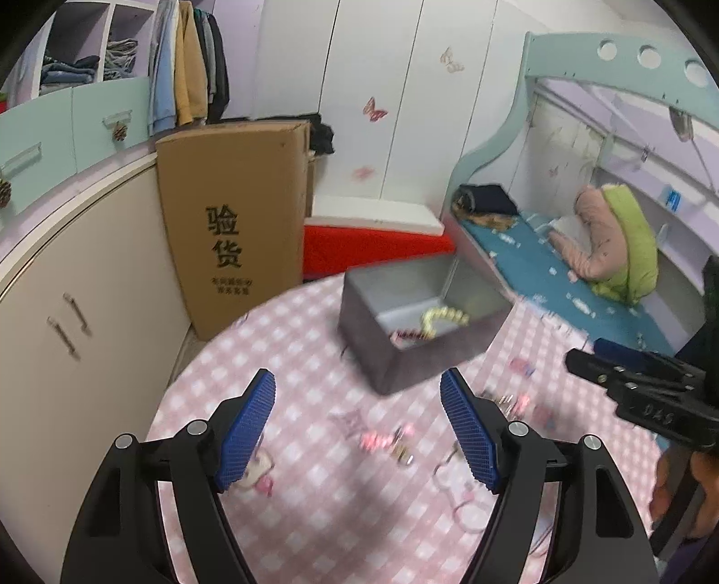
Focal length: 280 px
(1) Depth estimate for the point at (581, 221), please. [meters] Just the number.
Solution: 1.166
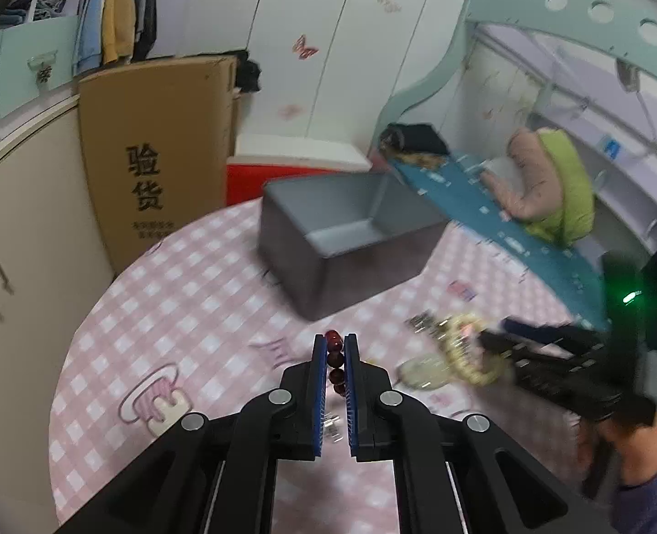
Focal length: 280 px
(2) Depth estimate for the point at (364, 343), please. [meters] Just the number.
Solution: 0.206
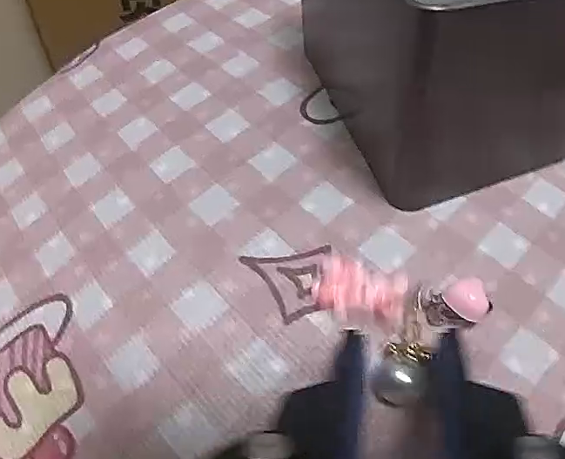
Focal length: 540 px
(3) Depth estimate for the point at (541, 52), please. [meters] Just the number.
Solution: 0.117
